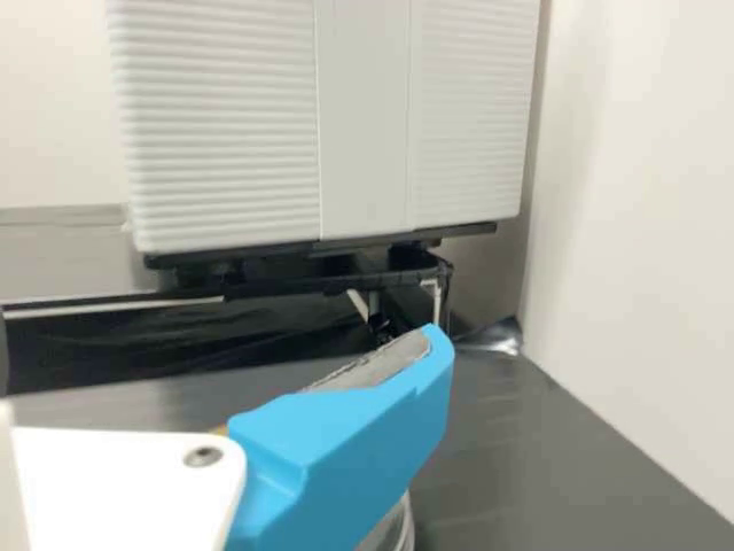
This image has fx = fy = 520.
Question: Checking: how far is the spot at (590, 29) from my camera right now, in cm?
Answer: 39.5

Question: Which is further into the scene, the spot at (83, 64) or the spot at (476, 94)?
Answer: spot at (83, 64)

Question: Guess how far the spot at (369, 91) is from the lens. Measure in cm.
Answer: 37.6

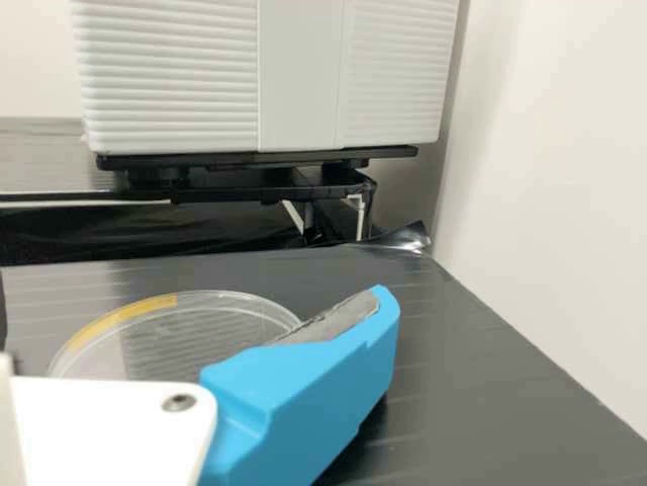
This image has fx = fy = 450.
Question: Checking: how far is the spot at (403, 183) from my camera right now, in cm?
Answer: 60.1

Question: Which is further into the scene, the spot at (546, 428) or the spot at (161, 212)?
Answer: spot at (161, 212)

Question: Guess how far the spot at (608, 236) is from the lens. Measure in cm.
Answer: 32.6

